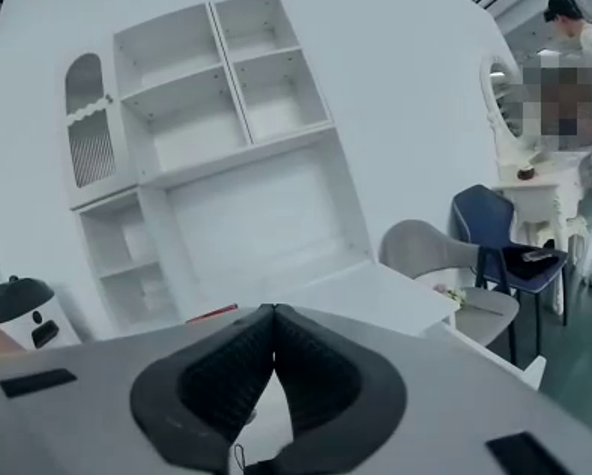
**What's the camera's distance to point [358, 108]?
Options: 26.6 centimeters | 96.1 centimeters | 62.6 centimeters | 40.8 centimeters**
96.1 centimeters

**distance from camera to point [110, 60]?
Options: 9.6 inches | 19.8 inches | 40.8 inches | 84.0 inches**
19.8 inches

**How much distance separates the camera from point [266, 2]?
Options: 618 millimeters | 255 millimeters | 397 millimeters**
618 millimeters

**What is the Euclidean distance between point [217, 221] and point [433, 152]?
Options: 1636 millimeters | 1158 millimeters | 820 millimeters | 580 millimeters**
1158 millimeters

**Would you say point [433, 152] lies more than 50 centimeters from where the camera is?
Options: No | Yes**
Yes

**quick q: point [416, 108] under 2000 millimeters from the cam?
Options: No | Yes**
Yes

